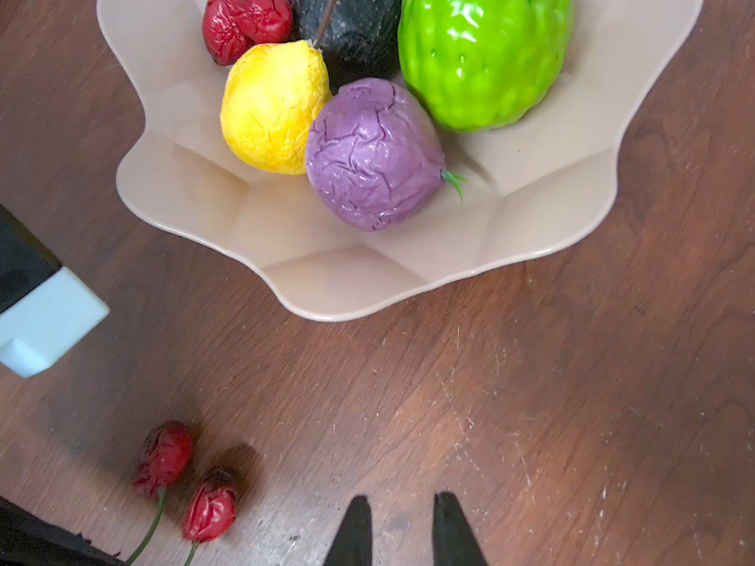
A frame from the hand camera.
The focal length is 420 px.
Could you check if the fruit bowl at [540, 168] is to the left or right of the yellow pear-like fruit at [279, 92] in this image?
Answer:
right
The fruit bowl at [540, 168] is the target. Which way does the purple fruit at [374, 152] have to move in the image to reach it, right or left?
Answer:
right
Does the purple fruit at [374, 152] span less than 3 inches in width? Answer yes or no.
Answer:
yes
